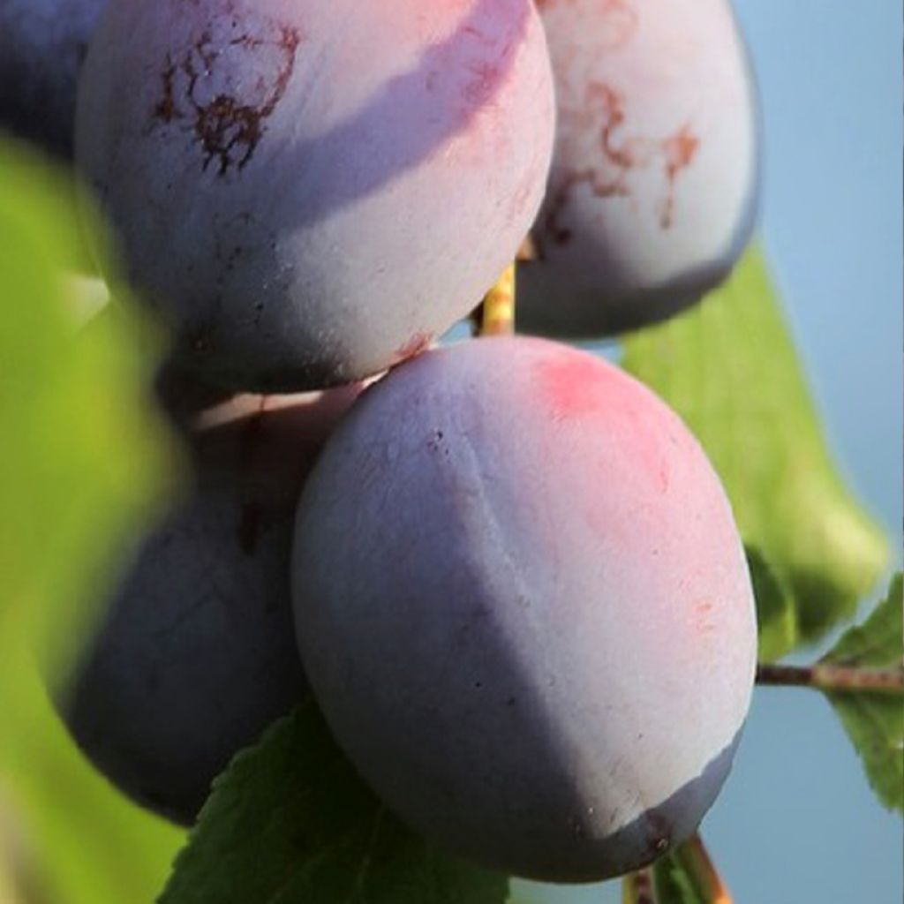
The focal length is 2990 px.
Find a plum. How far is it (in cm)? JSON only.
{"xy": [527, 608], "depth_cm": 22.6}
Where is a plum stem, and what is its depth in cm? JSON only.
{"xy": [500, 306], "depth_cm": 25.4}
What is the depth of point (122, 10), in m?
0.236
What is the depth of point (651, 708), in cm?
23.0
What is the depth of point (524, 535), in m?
0.227
